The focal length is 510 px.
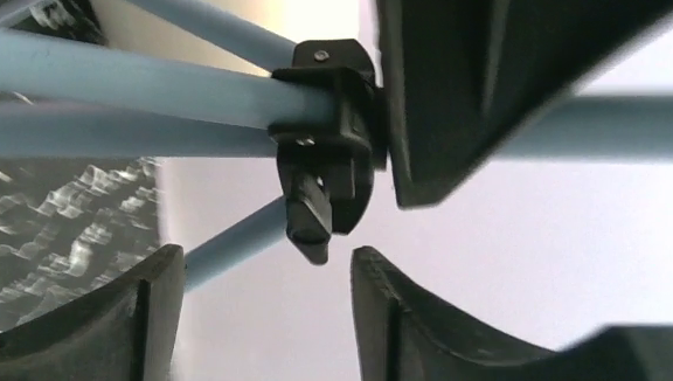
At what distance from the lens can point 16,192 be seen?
37.3cm

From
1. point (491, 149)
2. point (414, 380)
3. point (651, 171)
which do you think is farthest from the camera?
point (651, 171)

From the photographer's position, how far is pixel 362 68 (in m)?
0.132

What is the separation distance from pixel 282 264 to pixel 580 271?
0.364 meters

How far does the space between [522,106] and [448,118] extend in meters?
0.018

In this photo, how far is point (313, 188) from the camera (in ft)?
0.431

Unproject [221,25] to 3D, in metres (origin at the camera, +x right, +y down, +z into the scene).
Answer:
(-0.039, -0.056, 0.170)

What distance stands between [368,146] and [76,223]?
410 mm

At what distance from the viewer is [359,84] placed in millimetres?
124

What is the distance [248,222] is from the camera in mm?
166

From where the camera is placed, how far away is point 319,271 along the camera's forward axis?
65.6 cm

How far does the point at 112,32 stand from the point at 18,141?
11.29 inches

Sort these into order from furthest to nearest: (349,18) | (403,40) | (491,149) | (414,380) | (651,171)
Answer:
(651,171) > (349,18) > (491,149) > (403,40) > (414,380)

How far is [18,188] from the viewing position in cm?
37.5

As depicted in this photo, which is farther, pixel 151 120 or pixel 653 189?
pixel 653 189

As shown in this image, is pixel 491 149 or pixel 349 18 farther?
pixel 349 18

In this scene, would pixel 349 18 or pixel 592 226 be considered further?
pixel 592 226

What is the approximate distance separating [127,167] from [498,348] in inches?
21.21

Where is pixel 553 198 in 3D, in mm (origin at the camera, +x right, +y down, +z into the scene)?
(253, 9, 619)

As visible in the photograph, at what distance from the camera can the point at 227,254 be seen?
0.549ft

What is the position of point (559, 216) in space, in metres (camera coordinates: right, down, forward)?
(0.261, 0.031, 0.623)

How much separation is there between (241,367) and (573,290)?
0.437m

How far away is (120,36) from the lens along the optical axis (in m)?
0.401
